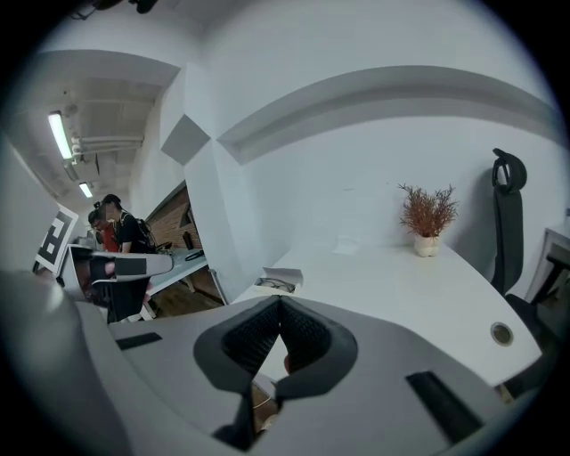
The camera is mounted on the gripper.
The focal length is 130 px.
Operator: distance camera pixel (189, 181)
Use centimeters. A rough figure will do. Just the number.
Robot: 79
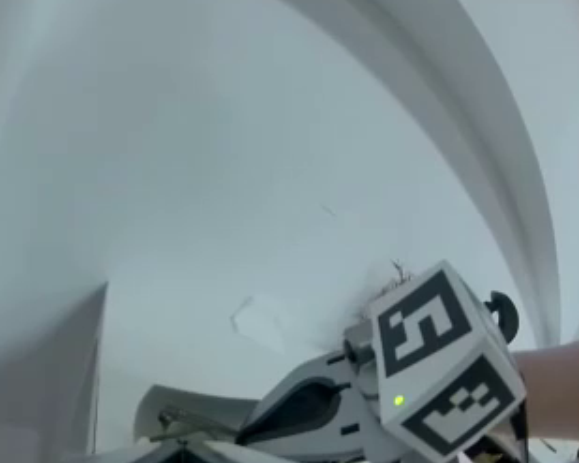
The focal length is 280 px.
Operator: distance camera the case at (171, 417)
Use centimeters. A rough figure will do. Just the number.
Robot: 17
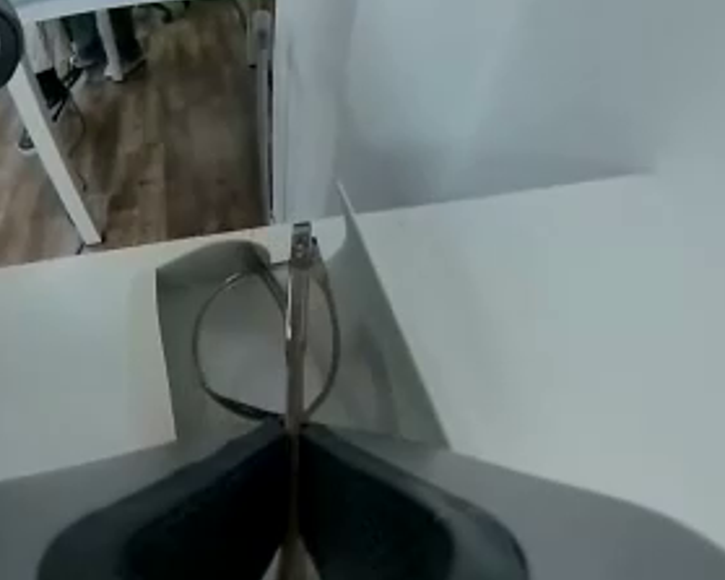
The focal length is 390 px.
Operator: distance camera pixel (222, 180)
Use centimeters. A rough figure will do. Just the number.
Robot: 127
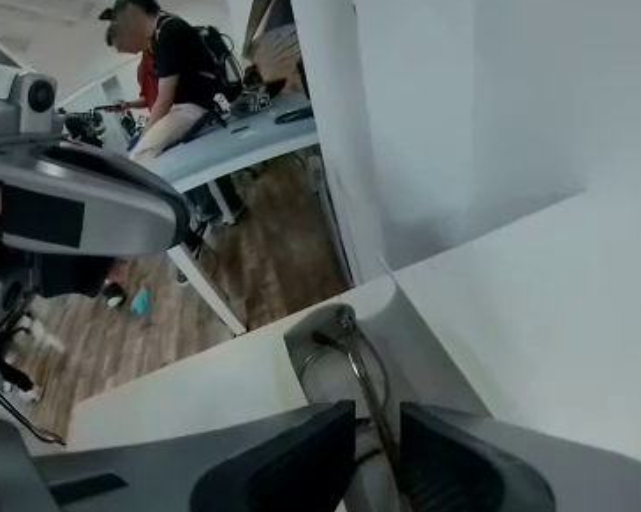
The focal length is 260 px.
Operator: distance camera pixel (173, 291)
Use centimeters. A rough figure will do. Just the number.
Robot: 171
